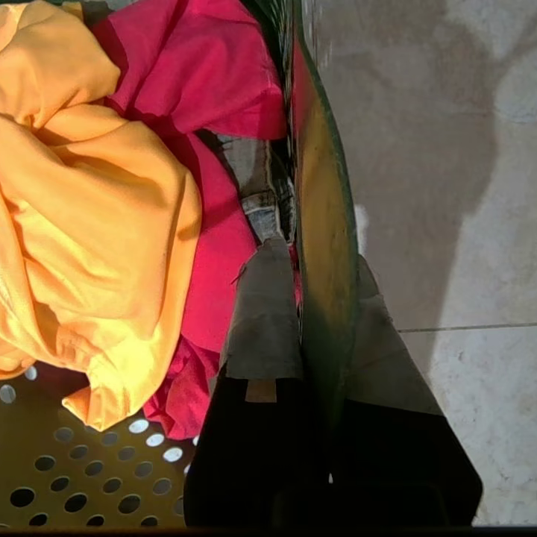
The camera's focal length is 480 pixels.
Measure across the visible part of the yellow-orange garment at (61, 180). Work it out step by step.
True size ≈ 21.8 cm
Edges: (25, 367), (90, 33)
Size in pixels = √((90 - 25)² + (367 - 33)²) = 340 px
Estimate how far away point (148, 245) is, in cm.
28.0
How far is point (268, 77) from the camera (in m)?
0.321
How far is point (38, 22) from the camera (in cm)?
28.2
